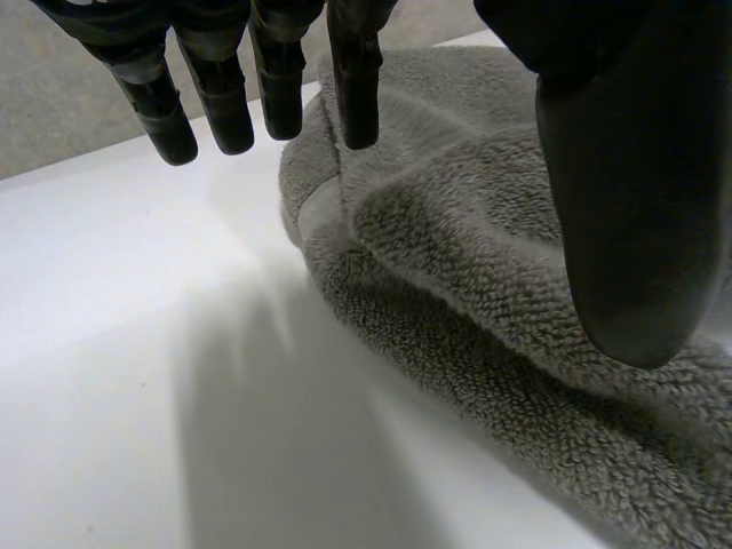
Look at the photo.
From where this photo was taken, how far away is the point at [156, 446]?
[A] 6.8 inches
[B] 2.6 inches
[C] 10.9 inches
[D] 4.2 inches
C
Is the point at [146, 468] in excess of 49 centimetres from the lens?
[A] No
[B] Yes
A
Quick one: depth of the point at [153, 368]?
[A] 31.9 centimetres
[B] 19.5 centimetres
A
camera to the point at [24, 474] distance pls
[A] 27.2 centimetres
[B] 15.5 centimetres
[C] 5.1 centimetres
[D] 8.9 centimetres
A
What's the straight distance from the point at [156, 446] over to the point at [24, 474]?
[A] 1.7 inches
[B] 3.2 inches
B
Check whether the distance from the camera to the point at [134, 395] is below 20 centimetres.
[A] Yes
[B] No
B
